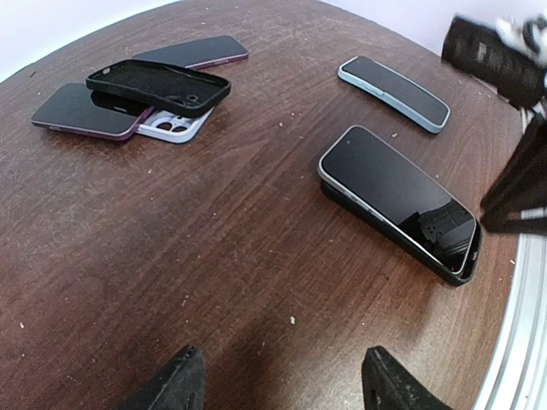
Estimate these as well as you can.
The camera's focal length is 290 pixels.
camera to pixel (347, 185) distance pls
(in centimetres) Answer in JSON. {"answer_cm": 21.3}
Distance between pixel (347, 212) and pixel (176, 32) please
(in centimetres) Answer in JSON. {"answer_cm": 38.5}
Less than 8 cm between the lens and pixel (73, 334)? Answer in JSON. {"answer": false}
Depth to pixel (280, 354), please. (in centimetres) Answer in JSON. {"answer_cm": 16.1}
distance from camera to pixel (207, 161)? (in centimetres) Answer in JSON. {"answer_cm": 23.4}
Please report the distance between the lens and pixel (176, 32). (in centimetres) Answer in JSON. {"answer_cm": 37.0}
